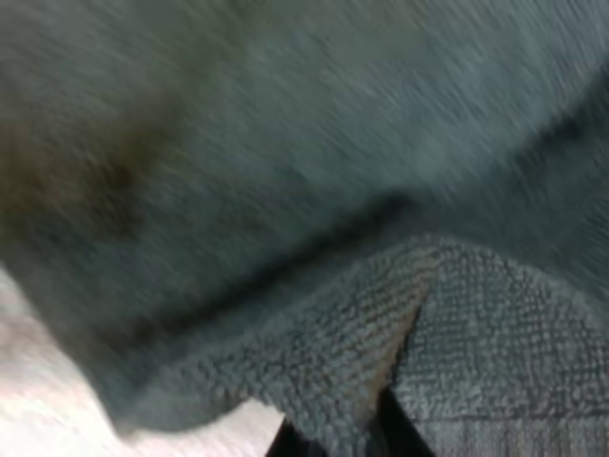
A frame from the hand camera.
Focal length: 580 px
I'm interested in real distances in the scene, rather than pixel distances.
Input: Please estimate how far pixel <166, 142> lies from pixel <39, 90>.
Output: 0.8 in.
Input: What's the as-the-crow-flies distance from pixel <250, 25> to pixel <452, 179>?
Output: 2.1 in.
Input: What's the spatial distance between pixel <541, 247> and pixel <507, 97>?
Output: 1.4 in.
Input: Would pixel <541, 247> be farther from the viewpoint than pixel <166, 142>? Return a boolean.
Output: True
